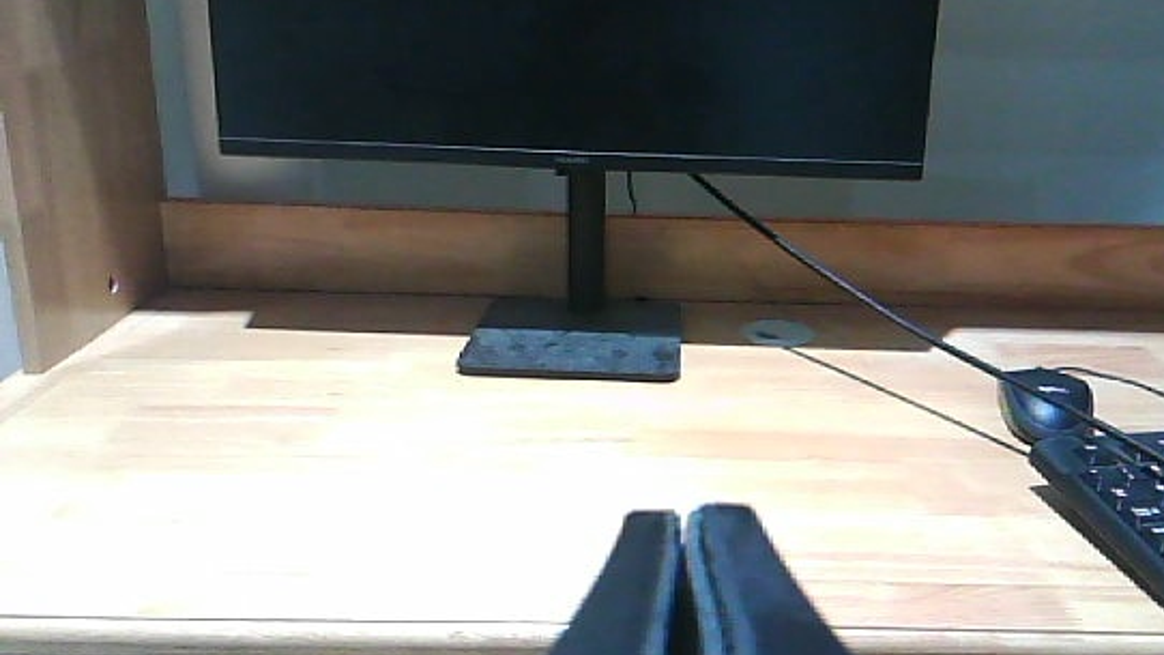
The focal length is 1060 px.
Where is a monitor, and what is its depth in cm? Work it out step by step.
Position in the image: (570, 1)
Edges: (215, 108), (928, 108)
Size in the image = 928 - 215 = 713 px
True size ≈ 52.8 cm
Distance from the camera = focal length * true size / size in the image = 1060 * 52.8 / 713 = 78.5 cm
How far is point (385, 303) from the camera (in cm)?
95.8
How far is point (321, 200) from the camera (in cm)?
99.7
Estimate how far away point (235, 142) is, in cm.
79.7
